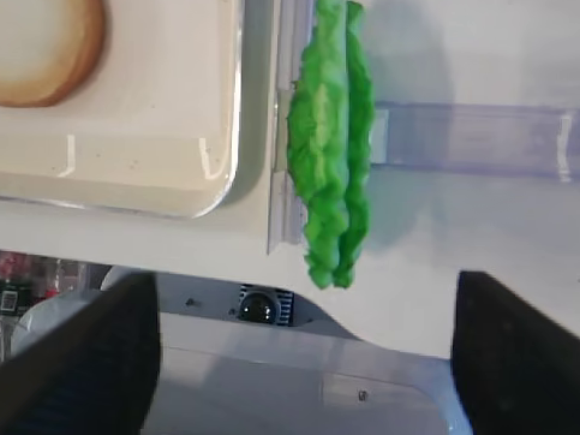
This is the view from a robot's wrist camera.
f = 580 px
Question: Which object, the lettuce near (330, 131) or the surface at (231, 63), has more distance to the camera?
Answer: surface at (231, 63)

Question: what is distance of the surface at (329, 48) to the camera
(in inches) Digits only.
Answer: 6.9

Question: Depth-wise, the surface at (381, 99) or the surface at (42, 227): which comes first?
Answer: surface at (381, 99)

